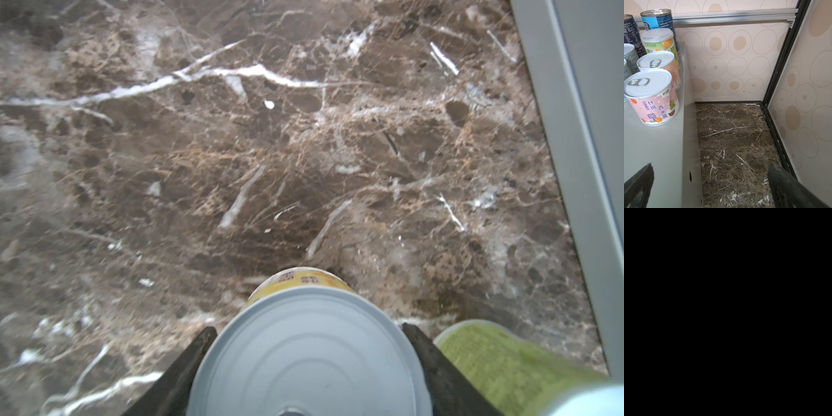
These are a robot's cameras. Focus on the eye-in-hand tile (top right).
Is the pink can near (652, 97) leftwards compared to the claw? Yes
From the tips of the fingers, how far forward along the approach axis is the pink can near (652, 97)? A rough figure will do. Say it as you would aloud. Nine centimetres
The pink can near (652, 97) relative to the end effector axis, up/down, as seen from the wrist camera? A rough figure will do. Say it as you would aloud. Up two centimetres
